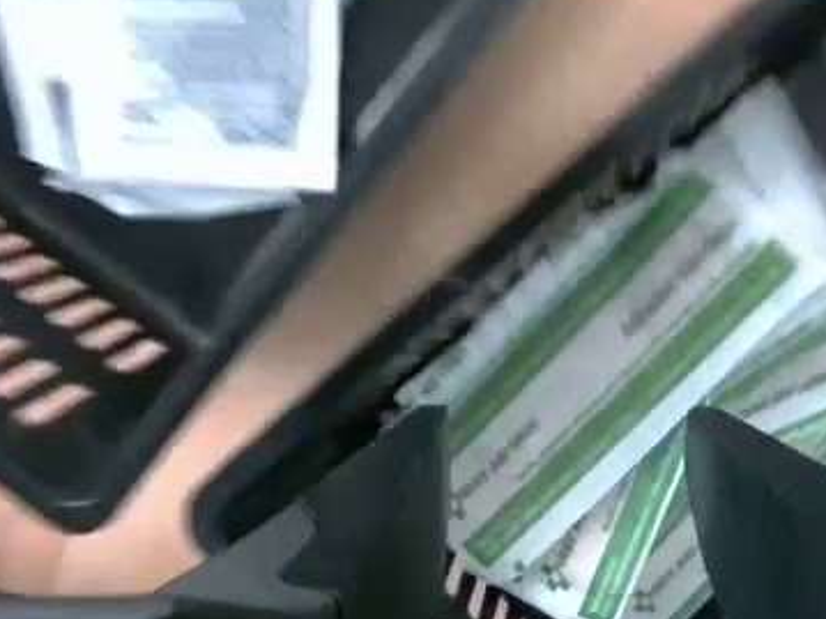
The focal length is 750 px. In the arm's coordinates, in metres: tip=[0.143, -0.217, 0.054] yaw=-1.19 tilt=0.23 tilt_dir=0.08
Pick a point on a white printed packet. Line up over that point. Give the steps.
White printed packet: at (620, 353)
Spot straight below the gripper: (547, 385)
Offset right in the image ≈ 0.015 m
Offset up in the image ≈ 0.007 m
Image right, in the arm's axes = (cos(yaw), sin(yaw)) = (cos(-1.19), sin(-1.19)) = (0.372, -0.928)
Image up, in the arm's axes = (-sin(yaw), cos(yaw)) = (0.928, 0.372)
Move = offset right * image right + offset up * image up = 0.015 * (0.372, -0.928) + 0.007 * (0.928, 0.372) = (0.012, -0.011) m
New position = tip + move = (0.143, -0.217) + (0.012, -0.011) = (0.155, -0.228) m
Length of the move = sqrt(0.012^2 + (-0.011)^2) = 0.016 m
Lined up already (within 0.02 m)? 0.016 < 0.02, so yes
